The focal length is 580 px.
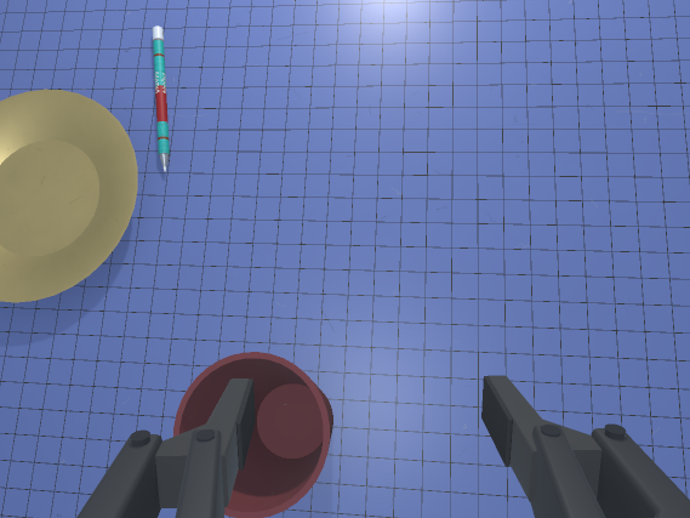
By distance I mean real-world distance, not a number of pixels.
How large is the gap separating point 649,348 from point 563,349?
52mm

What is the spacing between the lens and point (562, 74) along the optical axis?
41.2cm

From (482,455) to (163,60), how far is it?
36.2cm

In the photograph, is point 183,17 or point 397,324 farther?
point 183,17

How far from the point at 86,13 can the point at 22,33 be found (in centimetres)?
5.5

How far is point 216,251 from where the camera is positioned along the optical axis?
0.409m

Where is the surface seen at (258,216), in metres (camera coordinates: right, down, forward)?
(-0.061, -0.030, 0.412)

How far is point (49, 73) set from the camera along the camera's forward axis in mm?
455

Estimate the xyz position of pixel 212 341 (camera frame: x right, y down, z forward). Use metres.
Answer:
(-0.090, 0.056, 0.396)

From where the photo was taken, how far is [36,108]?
434 millimetres

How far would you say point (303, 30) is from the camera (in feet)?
1.445

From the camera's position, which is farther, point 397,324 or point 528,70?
point 528,70

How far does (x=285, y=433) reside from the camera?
1.227 ft

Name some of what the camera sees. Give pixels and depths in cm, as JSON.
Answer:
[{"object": "pen", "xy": [160, 96], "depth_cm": 43.1}, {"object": "cup", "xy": [274, 430], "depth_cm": 37.5}, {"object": "plate", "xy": [38, 194], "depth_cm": 42.8}]

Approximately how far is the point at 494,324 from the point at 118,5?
38.0 centimetres

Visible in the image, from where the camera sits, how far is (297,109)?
0.427m

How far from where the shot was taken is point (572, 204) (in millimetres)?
392
